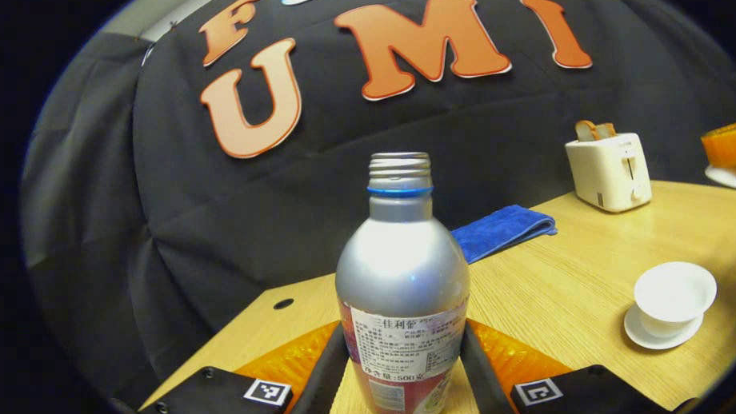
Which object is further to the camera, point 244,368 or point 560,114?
point 560,114

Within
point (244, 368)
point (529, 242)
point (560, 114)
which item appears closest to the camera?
point (244, 368)

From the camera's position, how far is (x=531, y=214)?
438mm

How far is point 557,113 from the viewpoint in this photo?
1.547 ft

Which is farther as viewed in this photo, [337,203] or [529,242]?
[337,203]

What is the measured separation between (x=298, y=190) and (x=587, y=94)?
81.8cm

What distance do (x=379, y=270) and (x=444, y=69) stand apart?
1.828ft

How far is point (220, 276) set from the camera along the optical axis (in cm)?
60.1

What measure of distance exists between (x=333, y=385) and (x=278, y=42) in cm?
73.9

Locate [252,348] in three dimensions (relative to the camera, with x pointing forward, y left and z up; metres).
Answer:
(0.334, 0.203, -0.261)

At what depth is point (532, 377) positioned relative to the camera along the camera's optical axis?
0.063 metres

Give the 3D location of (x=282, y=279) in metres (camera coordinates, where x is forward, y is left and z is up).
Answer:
(0.629, 0.233, -0.213)

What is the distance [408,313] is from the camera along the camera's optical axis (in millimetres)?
86

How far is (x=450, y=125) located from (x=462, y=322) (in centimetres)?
50.4

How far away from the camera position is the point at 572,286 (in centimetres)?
21.8

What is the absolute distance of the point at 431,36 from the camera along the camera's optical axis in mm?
450

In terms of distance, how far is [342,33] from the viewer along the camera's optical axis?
1.564 feet

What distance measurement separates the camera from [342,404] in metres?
0.171

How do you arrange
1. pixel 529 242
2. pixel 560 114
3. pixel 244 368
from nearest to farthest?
1. pixel 244 368
2. pixel 529 242
3. pixel 560 114

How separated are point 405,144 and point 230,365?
0.580 meters

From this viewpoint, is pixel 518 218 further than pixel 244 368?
Yes

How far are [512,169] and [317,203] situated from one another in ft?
1.519

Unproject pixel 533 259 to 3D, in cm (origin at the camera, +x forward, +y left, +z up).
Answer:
(32.5, -25.1, -9.0)
